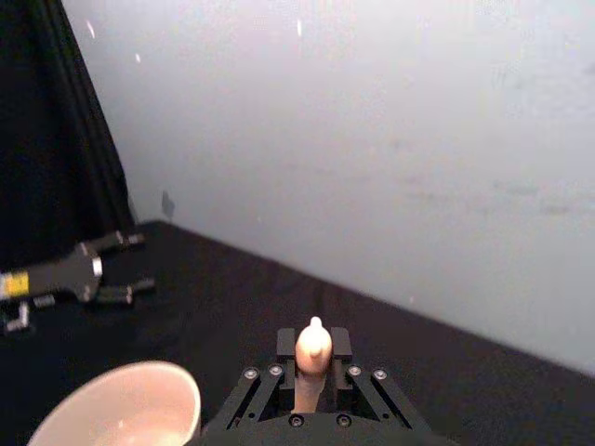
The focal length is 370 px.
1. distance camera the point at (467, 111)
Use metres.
It's roughly 0.353 metres from the lens.
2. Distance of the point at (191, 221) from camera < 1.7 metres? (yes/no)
yes
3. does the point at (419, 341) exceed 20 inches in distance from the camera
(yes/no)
no
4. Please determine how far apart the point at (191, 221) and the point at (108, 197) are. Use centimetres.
approx 31.6 centimetres
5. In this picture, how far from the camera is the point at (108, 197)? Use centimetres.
Looks like 98.1 centimetres.
